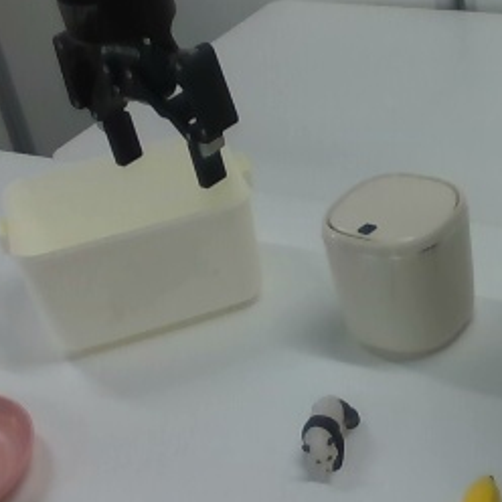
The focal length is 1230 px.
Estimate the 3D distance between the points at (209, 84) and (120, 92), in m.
0.085
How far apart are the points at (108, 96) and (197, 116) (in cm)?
9.0
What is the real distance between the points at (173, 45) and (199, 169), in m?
0.087
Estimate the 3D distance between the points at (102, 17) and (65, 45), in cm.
8.9
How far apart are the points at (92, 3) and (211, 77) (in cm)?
8.9
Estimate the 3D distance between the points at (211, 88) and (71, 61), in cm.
12.9
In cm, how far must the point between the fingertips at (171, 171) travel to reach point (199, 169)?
5.2
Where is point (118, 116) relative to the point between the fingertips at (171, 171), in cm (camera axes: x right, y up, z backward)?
-4.0, 4.1, -0.7
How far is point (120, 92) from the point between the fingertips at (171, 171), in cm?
6.9
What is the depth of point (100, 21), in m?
0.798
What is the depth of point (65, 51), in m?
0.877
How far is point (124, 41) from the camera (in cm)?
80.7
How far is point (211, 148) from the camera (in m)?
0.854
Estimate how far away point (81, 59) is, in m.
0.881
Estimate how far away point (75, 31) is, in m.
0.810
